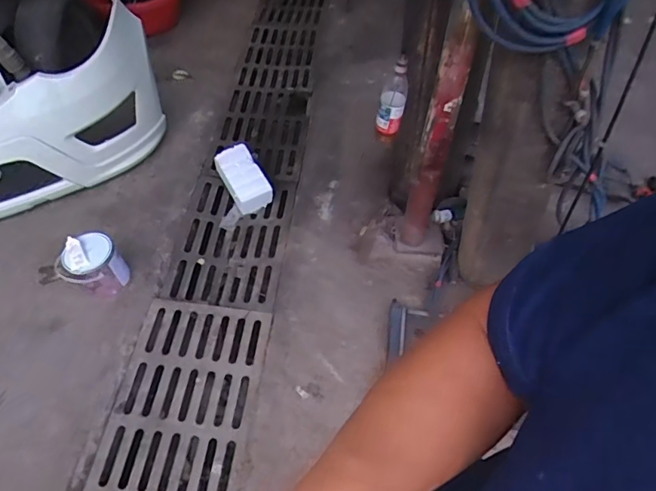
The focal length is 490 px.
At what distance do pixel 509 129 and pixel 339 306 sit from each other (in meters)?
0.774

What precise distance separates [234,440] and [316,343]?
1.248 ft

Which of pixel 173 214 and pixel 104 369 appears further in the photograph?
pixel 173 214

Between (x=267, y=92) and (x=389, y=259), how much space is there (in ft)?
4.463

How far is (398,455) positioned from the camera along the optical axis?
30.5 cm

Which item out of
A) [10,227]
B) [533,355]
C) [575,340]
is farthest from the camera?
[10,227]

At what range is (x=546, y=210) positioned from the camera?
1.396 meters

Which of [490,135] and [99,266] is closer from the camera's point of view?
[490,135]

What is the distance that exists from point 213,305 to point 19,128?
96.8cm

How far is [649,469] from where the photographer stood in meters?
0.201

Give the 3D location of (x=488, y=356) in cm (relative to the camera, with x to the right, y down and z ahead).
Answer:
(11.0, 7.6, 33.7)

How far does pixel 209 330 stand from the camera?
165.5 centimetres

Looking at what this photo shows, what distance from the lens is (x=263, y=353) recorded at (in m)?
1.612

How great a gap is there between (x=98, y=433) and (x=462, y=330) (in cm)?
140.3

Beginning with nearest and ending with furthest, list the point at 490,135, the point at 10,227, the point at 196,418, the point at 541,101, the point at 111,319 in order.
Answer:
the point at 541,101 < the point at 490,135 < the point at 196,418 < the point at 111,319 < the point at 10,227

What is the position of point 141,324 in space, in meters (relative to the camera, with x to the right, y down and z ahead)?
(-0.627, 0.265, 1.653)

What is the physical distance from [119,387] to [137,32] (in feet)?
4.760

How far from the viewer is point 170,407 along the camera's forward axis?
4.905 feet

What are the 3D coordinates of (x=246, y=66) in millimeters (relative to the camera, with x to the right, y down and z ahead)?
(-447, -987, 2714)

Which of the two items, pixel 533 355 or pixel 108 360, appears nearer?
pixel 533 355

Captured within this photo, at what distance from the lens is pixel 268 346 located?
1.627m

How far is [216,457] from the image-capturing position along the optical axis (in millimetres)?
1430

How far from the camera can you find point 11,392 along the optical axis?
1520 millimetres
